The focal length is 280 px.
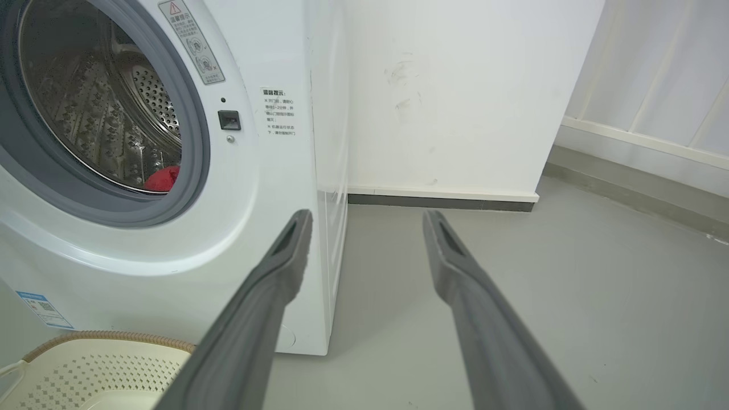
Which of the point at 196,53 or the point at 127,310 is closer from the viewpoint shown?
the point at 196,53

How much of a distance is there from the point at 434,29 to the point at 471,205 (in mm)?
599

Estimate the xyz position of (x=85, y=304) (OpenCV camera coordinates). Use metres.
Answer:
(-0.527, 0.197, 0.508)

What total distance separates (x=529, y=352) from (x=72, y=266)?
657mm

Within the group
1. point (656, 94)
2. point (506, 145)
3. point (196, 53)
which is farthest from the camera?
point (656, 94)

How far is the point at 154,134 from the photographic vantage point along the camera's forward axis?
0.684 meters

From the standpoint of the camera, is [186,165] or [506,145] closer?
[186,165]

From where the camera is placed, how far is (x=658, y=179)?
117.9 centimetres

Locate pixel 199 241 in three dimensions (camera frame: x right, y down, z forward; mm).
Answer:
(-253, 62, 429)

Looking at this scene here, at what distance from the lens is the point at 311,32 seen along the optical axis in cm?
27.2

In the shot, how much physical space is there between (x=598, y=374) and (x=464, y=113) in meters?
0.732

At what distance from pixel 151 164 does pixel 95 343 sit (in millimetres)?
384

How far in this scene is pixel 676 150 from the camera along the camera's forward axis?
3.653 ft

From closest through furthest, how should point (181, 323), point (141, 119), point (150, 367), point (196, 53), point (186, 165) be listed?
point (196, 53)
point (186, 165)
point (150, 367)
point (181, 323)
point (141, 119)

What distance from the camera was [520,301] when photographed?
70.2cm

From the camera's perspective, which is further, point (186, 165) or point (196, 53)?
point (186, 165)

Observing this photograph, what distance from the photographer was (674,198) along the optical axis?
1.036 metres

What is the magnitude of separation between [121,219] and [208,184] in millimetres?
169

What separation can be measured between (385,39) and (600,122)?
3.807 ft

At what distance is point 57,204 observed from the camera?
0.405 m

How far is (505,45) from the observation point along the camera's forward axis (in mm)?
783

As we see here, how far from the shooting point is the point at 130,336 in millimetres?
443

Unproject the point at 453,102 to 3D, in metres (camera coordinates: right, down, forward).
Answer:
(0.278, -0.307, 0.869)
